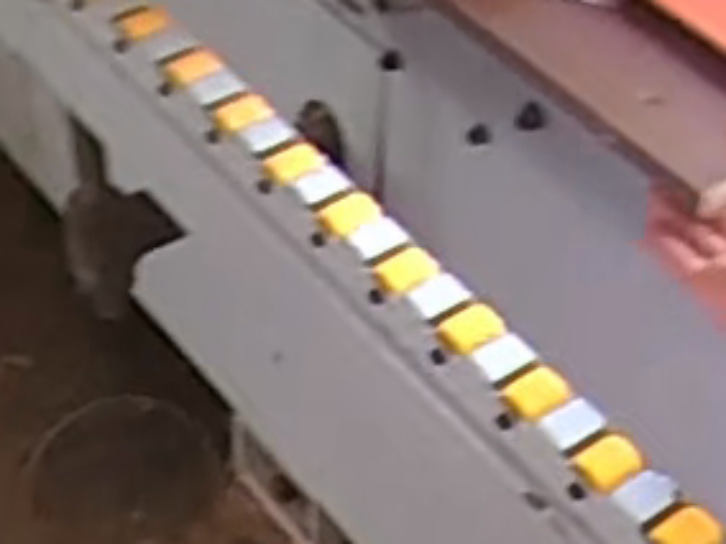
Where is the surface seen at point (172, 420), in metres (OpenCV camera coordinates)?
(-0.207, 0.162, 1.738)

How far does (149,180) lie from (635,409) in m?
0.347

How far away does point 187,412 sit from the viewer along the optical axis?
1.752m

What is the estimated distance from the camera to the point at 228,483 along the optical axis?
1.740m

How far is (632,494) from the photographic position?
2.215ft

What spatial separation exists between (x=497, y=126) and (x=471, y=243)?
0.393ft

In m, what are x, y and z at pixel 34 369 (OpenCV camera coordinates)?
(-0.372, 0.110, 1.822)

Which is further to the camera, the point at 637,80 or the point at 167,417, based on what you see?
the point at 167,417

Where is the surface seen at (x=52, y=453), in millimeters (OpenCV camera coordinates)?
(-336, 197, 1738)

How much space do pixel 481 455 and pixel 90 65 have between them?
36.9cm

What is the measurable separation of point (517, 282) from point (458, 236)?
95 millimetres

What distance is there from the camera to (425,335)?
29.50 inches

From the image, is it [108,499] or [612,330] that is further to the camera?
[108,499]

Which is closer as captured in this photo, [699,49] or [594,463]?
[594,463]

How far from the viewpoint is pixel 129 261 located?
3.758 ft

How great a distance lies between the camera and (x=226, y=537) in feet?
5.606

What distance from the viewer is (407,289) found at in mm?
768

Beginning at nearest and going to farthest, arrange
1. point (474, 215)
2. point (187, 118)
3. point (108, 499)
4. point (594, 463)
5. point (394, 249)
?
point (594, 463) < point (394, 249) < point (187, 118) < point (474, 215) < point (108, 499)

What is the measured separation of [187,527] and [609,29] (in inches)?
39.10

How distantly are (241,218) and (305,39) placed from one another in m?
0.364

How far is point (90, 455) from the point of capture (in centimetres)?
173.0

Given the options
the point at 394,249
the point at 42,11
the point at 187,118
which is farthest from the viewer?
the point at 42,11

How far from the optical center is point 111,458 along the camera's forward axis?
5.651ft
